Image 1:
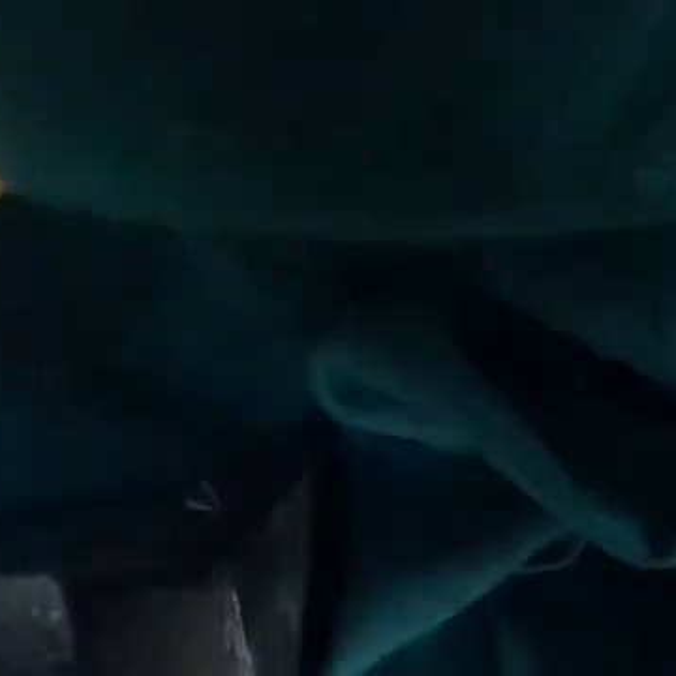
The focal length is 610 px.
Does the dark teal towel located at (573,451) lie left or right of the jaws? right
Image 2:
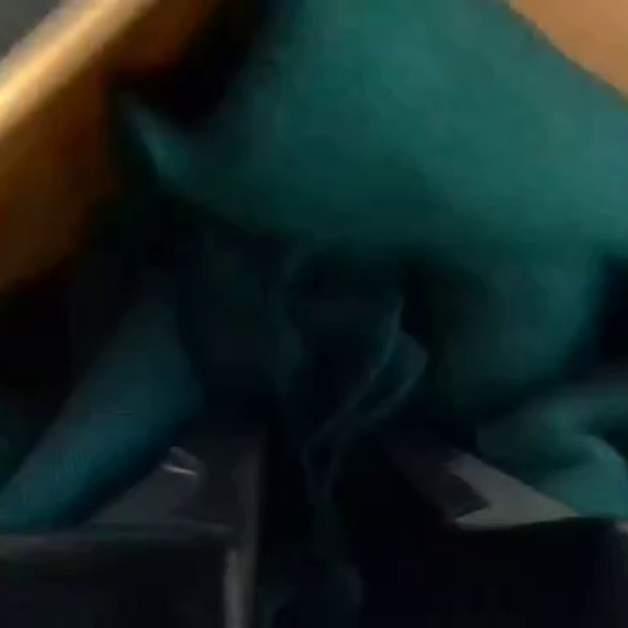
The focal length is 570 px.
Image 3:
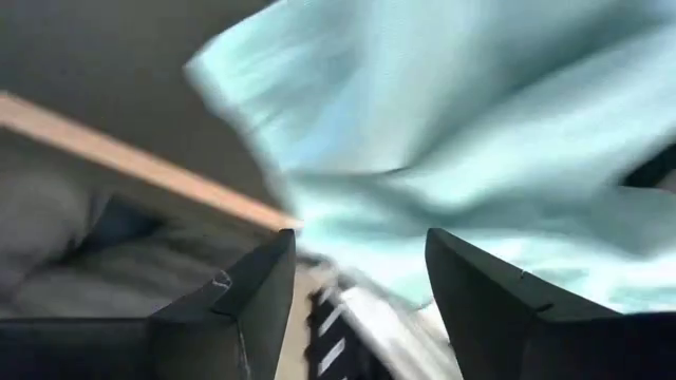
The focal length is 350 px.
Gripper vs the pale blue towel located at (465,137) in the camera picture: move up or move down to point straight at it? up
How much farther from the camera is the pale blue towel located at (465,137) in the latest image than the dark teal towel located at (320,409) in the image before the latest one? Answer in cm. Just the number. 8.5
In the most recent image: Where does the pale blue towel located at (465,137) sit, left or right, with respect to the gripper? right
